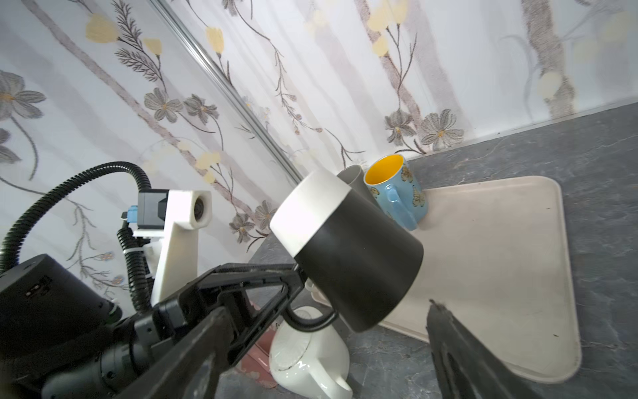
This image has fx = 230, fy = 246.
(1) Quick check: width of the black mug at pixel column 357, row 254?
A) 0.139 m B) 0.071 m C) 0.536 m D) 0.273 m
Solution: B
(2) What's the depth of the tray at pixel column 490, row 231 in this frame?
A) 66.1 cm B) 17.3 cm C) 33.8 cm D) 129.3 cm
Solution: C
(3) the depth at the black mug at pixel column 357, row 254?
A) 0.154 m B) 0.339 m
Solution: A
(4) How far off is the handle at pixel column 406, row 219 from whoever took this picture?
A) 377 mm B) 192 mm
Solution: A
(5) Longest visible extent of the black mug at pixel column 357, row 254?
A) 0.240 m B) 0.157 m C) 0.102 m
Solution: C
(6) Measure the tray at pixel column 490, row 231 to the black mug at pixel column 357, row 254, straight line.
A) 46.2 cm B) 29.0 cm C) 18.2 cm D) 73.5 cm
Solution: B
